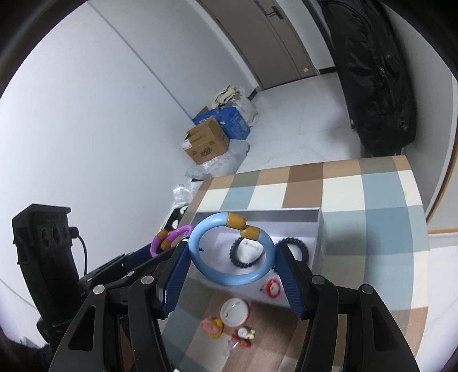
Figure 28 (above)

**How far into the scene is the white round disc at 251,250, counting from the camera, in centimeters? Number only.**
23.4

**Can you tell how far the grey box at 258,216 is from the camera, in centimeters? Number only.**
21.1

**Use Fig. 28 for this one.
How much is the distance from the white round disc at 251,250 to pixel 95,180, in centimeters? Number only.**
97.4

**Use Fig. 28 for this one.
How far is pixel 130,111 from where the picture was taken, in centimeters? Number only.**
89.9

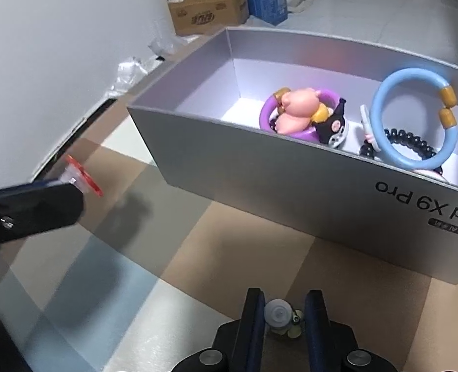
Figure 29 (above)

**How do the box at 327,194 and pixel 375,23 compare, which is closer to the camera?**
box at 327,194

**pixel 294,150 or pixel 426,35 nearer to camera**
pixel 294,150

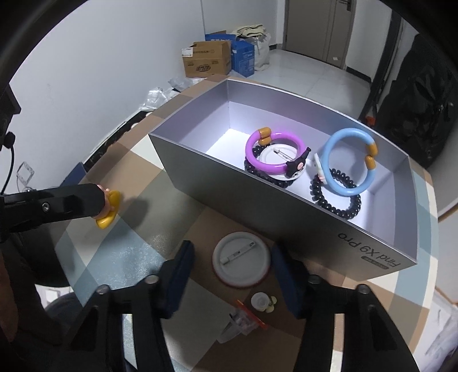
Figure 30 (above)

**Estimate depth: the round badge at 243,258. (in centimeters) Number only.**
11.9

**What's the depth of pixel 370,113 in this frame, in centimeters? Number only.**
84.3

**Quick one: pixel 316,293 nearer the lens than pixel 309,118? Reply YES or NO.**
YES

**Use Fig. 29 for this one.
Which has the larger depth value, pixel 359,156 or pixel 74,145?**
pixel 74,145

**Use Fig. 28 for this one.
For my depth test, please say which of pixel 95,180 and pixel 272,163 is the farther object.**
pixel 272,163

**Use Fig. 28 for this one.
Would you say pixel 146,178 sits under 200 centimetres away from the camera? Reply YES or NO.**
YES

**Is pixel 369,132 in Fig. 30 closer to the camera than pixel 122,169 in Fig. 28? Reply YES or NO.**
YES

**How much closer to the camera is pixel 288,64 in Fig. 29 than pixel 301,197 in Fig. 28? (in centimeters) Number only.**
6.8

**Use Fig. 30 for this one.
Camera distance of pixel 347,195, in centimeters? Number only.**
13.2

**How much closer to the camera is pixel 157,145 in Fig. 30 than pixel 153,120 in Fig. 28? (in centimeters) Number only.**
94.1

